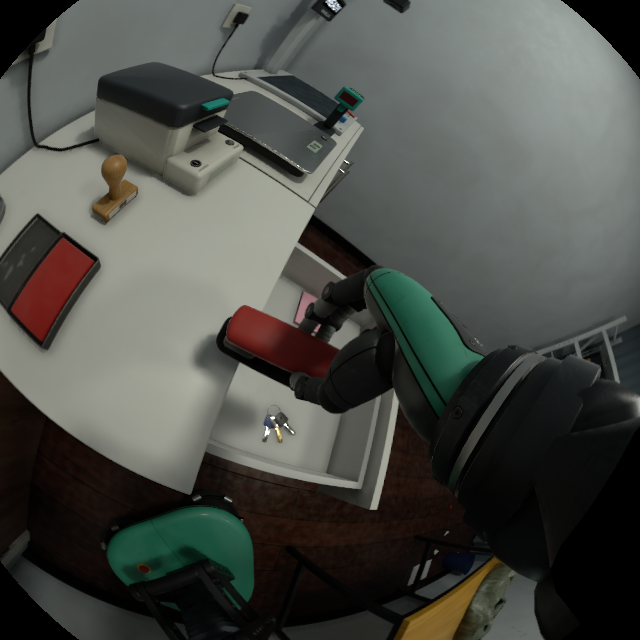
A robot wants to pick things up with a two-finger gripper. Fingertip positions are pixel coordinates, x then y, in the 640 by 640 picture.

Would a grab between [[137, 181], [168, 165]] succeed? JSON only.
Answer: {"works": false, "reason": "misses"}

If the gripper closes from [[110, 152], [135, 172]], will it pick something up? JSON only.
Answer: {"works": false, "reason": "slips"}

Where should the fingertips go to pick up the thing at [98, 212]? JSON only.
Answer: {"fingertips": [[95, 175], [135, 181]]}

